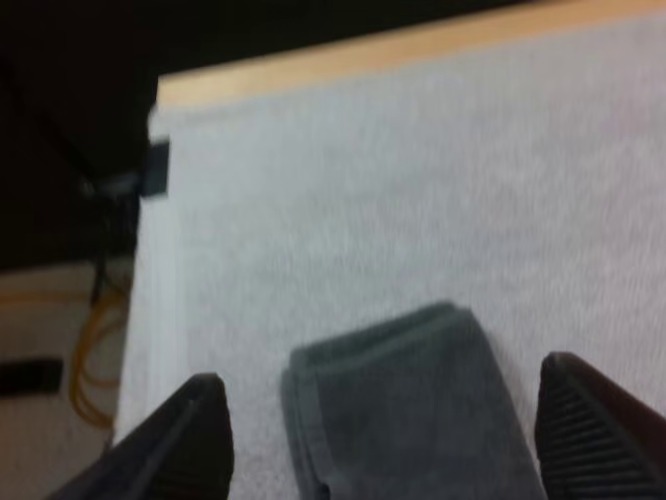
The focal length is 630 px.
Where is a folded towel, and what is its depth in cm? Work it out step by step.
Position in the image: (406, 407)
Endpoints: (295, 464), (509, 395)
Apparent size = sqrt((509 - 295)**2 + (464 - 395)**2) = 225 px
Real size ~ 15.5 cm
Depth = focal length * real size / apparent size = 630 * 15.5 / 225 = 43.4 cm
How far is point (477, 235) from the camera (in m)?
0.52
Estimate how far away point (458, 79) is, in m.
0.62
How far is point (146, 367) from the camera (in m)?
0.51
